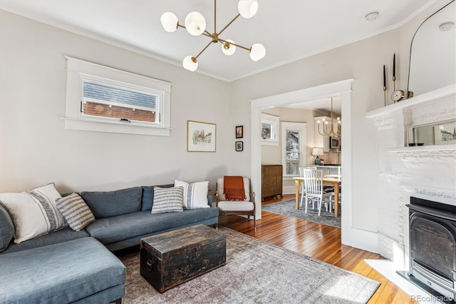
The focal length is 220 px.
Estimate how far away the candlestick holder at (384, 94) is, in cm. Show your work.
Edges: (384, 86), (384, 106)
True size ≈ 26.5 cm
Size in the image = 106 - 86 = 20 px
Distance from the camera = focal length * true size / size in the image = 220 * 26.5 / 20 = 291.5 cm
